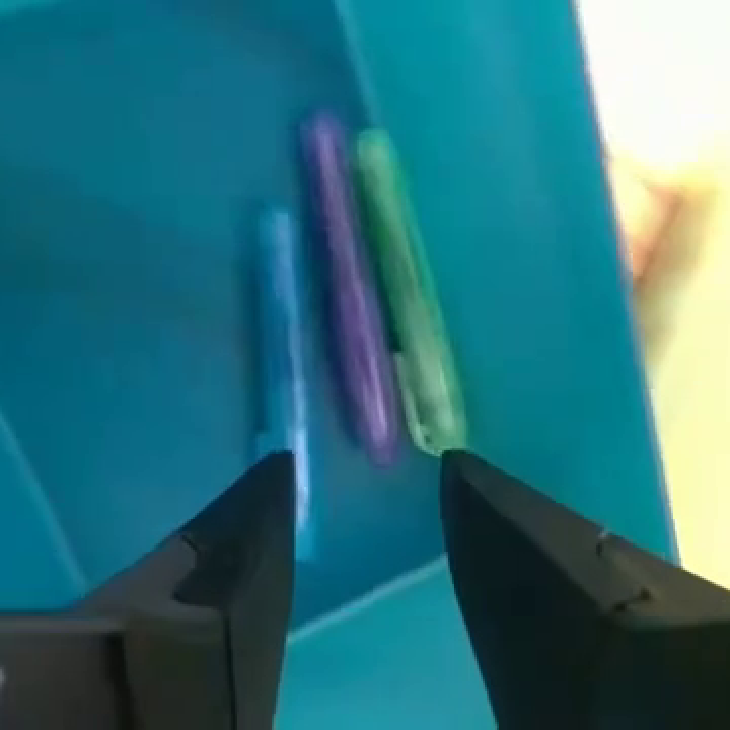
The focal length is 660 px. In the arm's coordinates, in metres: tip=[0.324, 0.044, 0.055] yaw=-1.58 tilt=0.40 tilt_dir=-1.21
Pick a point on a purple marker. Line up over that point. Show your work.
Purple marker: pixel (347, 284)
Going straight down, the gripper lands at: (260, 396)
Error right in the picture ≈ 0.021 m
Error up in the picture ≈ 0.028 m
Picture right, in the arm's axes = (cos(yaw), sin(yaw)) = (cos(-1.58), sin(-1.58)) = (-0.009, -1.000)
Picture up, in the arm's axes = (-sin(yaw), cos(yaw)) = (1.000, -0.009)
Move = error right · picture right + error up · picture up = 0.021 · (-0.009, -1.000) + 0.028 · (1.000, -0.009) = (0.028, -0.021) m
Goal = tip + move = (0.324, 0.044) + (0.028, -0.021) = (0.352, 0.023) m
Distance to move = √(0.028² + (-0.021)²) = 0.035 m
Lined up to begin with (within 0.02 m)? 0.035 ≥ 0.02, so no
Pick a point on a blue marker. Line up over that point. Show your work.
Blue marker: pixel (282, 366)
Going straight down, the gripper lands at: (260, 396)
Error right in the picture ≈ 0.006 m
Error up in the picture ≈ 0.007 m
Picture right, in the arm's axes = (cos(yaw), sin(yaw)) = (cos(-1.58), sin(-1.58)) = (-0.009, -1.000)
Picture up, in the arm's axes = (-sin(yaw), cos(yaw)) = (1.000, -0.009)
Move = error right · picture right + error up · picture up = 0.006 · (-0.009, -1.000) + 0.007 · (1.000, -0.009) = (0.007, -0.006) m
Goal = tip + move = (0.324, 0.044) + (0.007, -0.006) = (0.331, 0.038) m
Distance to move = √(0.007² + (-0.006)²) = 0.009 m
Lined up to begin with (within 0.02 m)? 0.009 < 0.02, so yes
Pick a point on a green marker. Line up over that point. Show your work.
Green marker: pixel (406, 295)
Going straight down, the gripper lands at: (260, 396)
Error right in the picture ≈ 0.035 m
Error up in the picture ≈ 0.025 m
Picture right, in the arm's axes = (cos(yaw), sin(yaw)) = (cos(-1.58), sin(-1.58)) = (-0.009, -1.000)
Picture up, in the arm's axes = (-sin(yaw), cos(yaw)) = (1.000, -0.009)
Move = error right · picture right + error up · picture up = 0.035 · (-0.009, -1.000) + 0.025 · (1.000, -0.009) = (0.025, -0.035) m
Goal = tip + move = (0.324, 0.044) + (0.025, -0.035) = (0.349, 0.009) m
Distance to move = √(0.025² + (-0.035)²) = 0.043 m
Lined up to begin with (within 0.02 m)? 0.043 ≥ 0.02, so no
